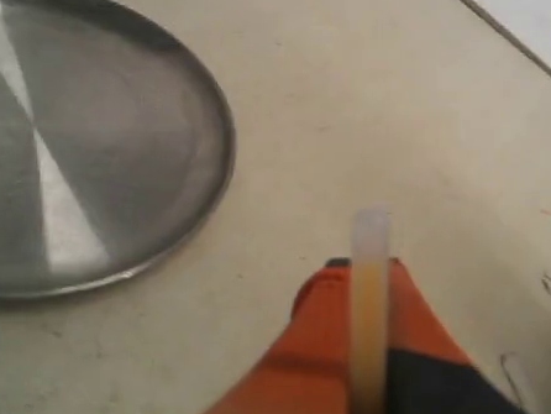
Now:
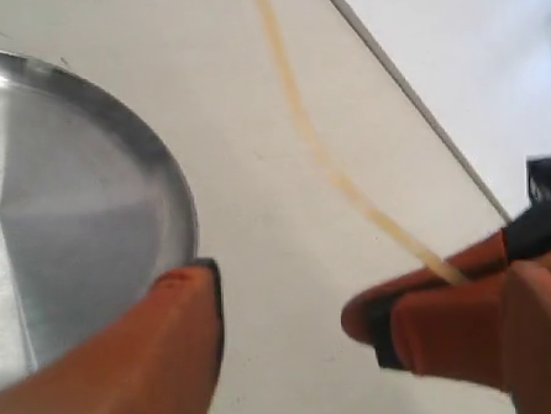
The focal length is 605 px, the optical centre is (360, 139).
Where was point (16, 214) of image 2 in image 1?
[52, 125]
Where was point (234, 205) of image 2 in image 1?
[262, 92]
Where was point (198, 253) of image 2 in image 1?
[237, 139]
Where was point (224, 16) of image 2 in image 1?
out of view
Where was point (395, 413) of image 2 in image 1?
[462, 256]
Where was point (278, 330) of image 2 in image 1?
[331, 197]
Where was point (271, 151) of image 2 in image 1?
[289, 37]
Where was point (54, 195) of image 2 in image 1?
[84, 103]
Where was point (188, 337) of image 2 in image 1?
on the gripper
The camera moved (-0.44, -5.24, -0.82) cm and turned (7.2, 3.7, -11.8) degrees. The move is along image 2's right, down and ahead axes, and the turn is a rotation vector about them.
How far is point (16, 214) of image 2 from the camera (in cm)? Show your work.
Match in image 1: (52, 125)
Lens distortion: small
Corrected for the turn = (52, 125) rotated by (-7.2, -3.7, 11.8) degrees = (4, 132)
Shift in y = 132 − 214 = -82 px
Pixels from centre = 132 − 139 = -7 px
Depth = (focal length × move down − pixels from centre × move ahead) ÷ shift = (605 × (-5.24) − (-7) × (-0.82)) ÷ (-82) = (-3170.2 − 5.74) ÷ (-82) = -3175.94 ÷ (-82) = 38.7 cm
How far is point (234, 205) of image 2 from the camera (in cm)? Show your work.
Match in image 1: (262, 92)
Lens distortion: small
Corrected for the turn = (262, 92) rotated by (-7.2, -3.7, 11.8) degrees = (226, 144)
Shift in y = 144 − 205 = -61 px
Pixels from centre = 144 − 139 = 5 px
Depth = (focal length × move down − pixels from centre × move ahead) ÷ shift = (605 × (-5.24) − 5 × (-0.82)) ÷ (-61) = (-3170.2 − (-4.1)) ÷ (-61) = -3166.1 ÷ (-61) = 51.9 cm
